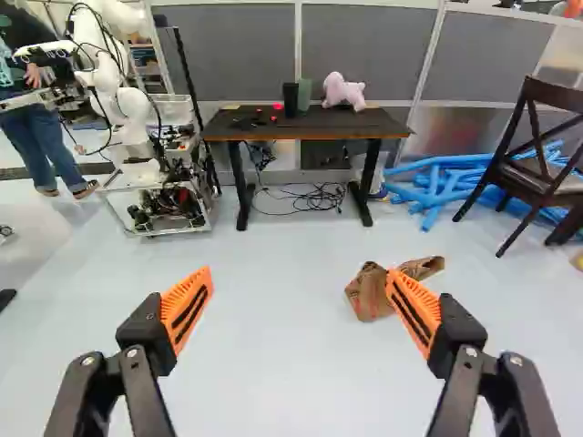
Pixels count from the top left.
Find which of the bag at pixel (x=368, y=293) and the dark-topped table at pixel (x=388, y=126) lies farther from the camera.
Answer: the dark-topped table
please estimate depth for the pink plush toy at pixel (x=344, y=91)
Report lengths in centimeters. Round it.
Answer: around 133 centimeters
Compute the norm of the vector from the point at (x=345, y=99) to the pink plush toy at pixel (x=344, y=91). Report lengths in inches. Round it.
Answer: around 2 inches
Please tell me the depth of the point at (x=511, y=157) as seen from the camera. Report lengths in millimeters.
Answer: around 1218 millimeters
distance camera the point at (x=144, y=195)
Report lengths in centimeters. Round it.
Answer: around 128 centimeters
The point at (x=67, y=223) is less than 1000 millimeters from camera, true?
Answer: no
